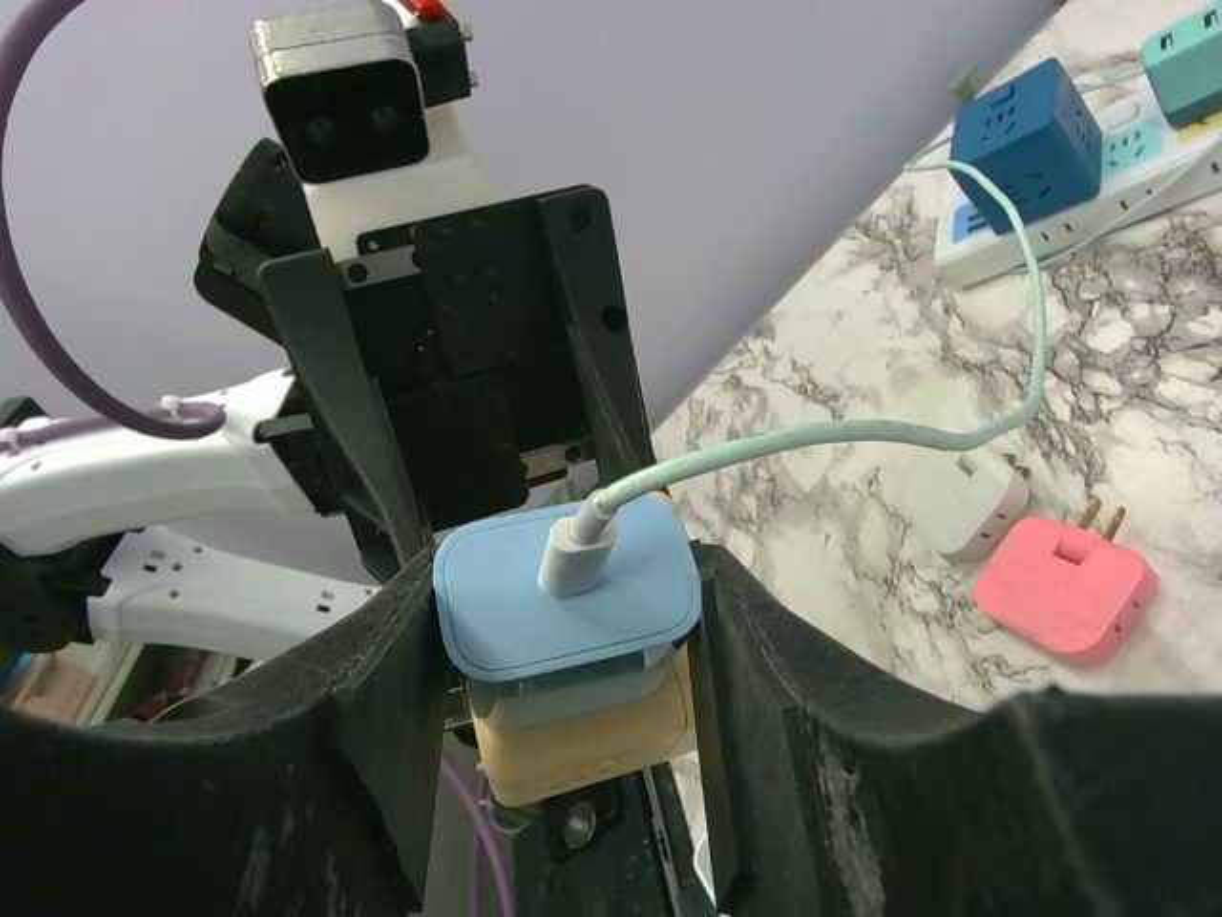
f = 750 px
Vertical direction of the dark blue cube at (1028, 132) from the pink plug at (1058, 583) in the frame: up
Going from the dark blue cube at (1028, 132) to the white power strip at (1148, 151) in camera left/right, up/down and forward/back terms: 7.1 centimetres right, 0.6 centimetres down and 0.9 centimetres forward.
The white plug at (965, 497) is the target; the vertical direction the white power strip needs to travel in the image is down.
